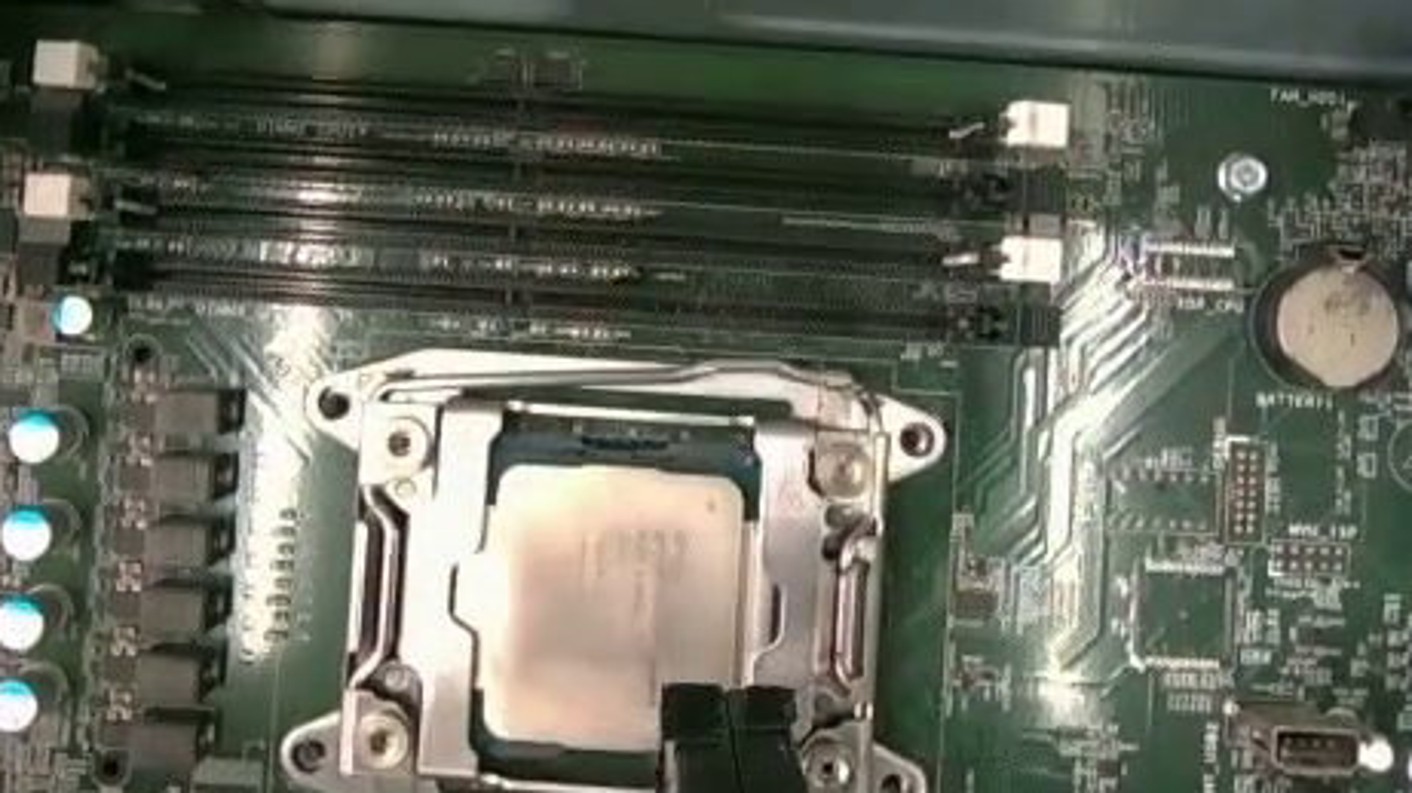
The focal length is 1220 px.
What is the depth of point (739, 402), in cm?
19.4
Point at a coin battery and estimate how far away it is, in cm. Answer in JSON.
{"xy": [1330, 323], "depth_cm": 19.3}
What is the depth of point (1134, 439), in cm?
19.8
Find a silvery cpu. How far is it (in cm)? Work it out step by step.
Pixel: (611, 583)
Edge pixels: (457, 609), (739, 609)
Span in pixels = 739 − 457 = 282 px
Actual span ≈ 4.4 cm
Depth = focal length × actual span ÷ span in pixels = 1220 × 4.4 ÷ 282 = 19.0 cm
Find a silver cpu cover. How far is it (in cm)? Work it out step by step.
Pixel: (408, 583)
Edge pixels: (353, 586), (876, 614)
Span in pixels = √((876 − 353)² + (614 − 586)²) = 524 px
Actual span ≈ 8.2 cm
Depth = focal length × actual span ÷ span in pixels = 1220 × 8.2 ÷ 524 = 19.1 cm
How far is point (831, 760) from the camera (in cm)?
18.8
